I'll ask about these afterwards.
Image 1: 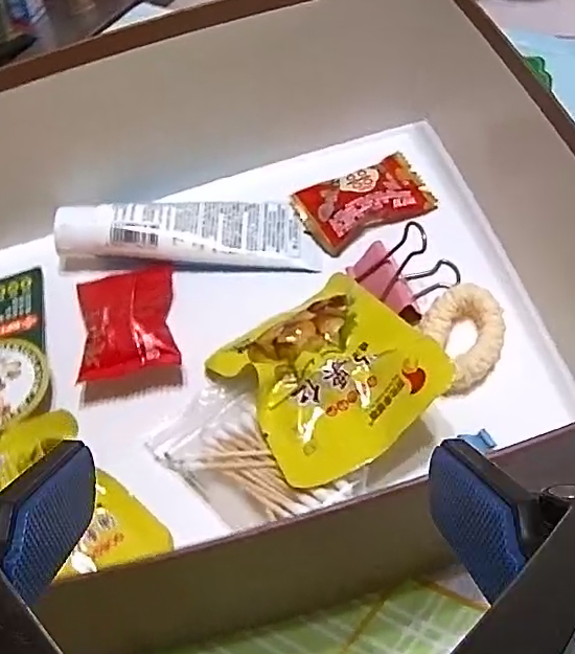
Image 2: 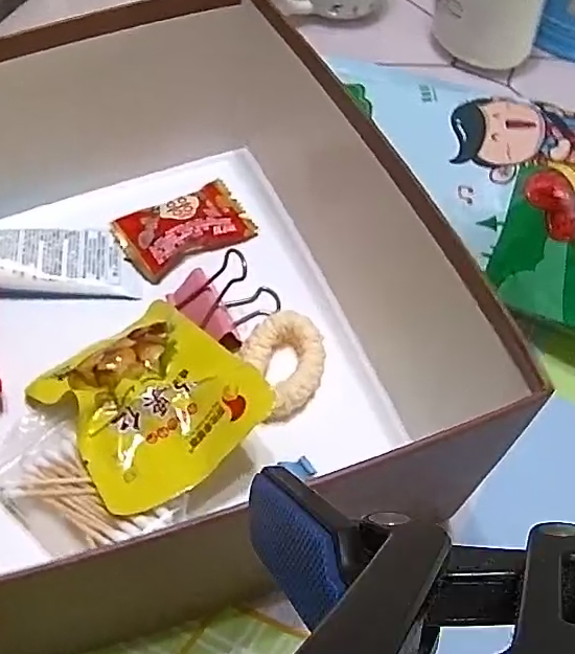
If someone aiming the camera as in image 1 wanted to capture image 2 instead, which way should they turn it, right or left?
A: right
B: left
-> A
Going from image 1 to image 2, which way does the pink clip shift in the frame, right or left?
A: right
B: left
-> B
